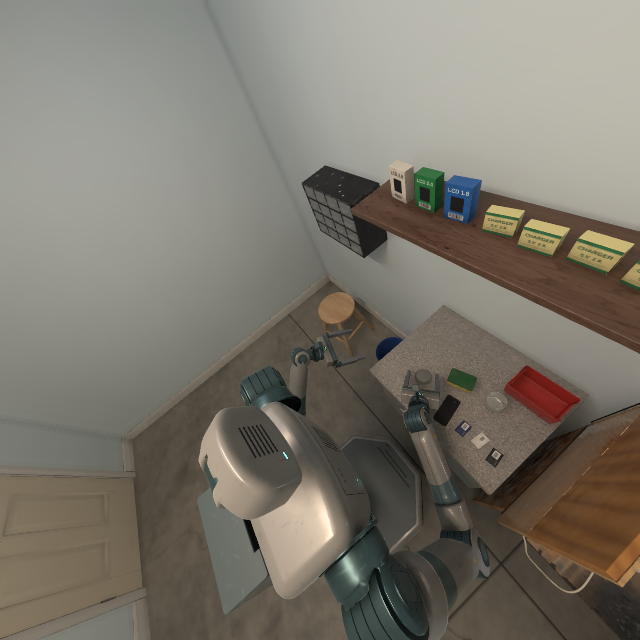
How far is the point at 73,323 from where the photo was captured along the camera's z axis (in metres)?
1.616

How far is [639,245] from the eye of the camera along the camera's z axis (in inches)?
18.72

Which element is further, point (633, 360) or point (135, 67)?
point (135, 67)

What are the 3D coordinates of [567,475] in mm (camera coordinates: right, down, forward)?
(660, 415, 659)

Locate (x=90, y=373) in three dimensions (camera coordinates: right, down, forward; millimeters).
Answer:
(-1732, 404, 1863)

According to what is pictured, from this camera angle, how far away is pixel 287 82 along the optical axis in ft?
3.522

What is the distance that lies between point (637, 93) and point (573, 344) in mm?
665

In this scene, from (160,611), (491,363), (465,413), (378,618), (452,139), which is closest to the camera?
(378,618)

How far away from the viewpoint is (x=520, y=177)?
59.8 cm

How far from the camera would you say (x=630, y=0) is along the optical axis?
346 mm

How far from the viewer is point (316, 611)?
1377mm

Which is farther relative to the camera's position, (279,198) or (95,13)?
(279,198)

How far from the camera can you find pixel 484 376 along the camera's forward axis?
1005 mm

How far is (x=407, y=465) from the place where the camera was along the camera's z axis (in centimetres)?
137.9

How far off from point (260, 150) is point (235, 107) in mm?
249

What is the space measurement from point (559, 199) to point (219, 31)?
1714 mm

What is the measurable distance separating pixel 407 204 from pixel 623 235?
18.57 inches

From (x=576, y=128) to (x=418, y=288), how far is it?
88.8 centimetres

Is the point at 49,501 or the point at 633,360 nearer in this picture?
the point at 633,360

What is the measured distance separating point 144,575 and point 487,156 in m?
3.021

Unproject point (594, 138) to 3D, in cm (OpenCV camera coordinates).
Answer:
(51.1, -33.8, 45.9)

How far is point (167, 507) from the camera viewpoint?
1.969 meters

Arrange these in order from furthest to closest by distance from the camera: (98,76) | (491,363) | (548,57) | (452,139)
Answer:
(98,76), (491,363), (452,139), (548,57)
